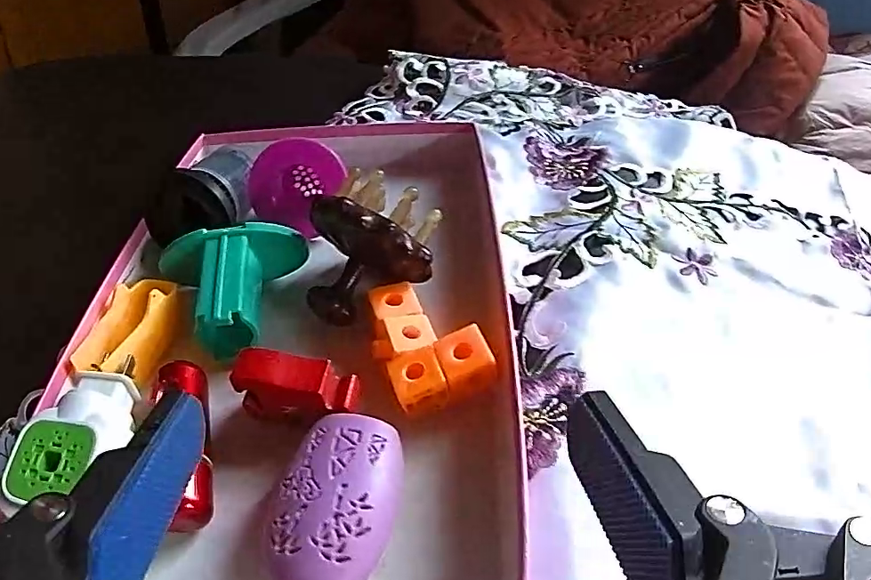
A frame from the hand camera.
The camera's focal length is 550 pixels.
If you rotated the image a full 360 degrees, which side of the white-and-green plug would the red clip be on, left or right?
Right
If this photo were rotated 90 degrees counterclockwise, would the red clip end up below or above the white-and-green plug?
Above
Hit the white flowered cloth seen at (789,336) from its left side, as seen in the image: would it move toward the picture's middle?
No
The white flowered cloth seen at (789,336) lands on which side, right or left, if the image is flipped top-to-bottom?
Right
